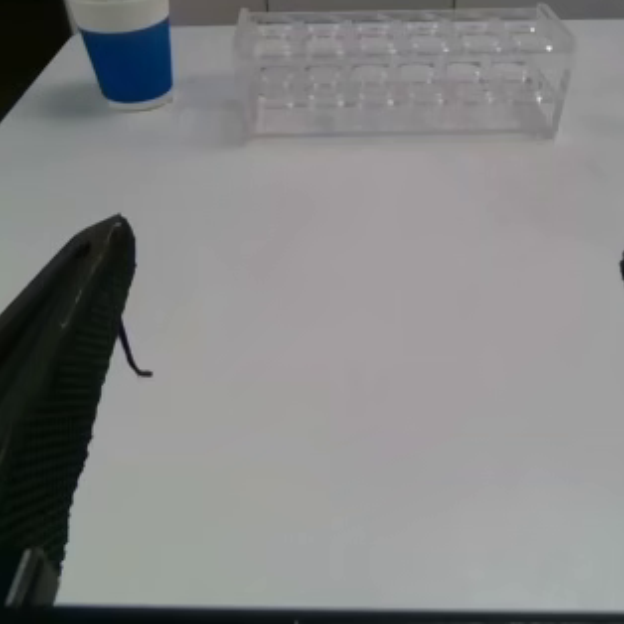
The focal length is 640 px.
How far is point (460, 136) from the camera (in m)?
0.484
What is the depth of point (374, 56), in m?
0.455
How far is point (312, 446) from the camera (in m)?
0.285
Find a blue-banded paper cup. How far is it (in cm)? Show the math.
Position in the image: (124, 24)
Endpoints: (84, 42), (169, 38)
Size in pixels = √((169 − 84)² + (42 − 38)²) = 85 px
Physical size ≈ 6.5 cm
Distance from the camera = focal length × physical size / size in pixels = 640 × 6.5 / 85 = 48.9 cm
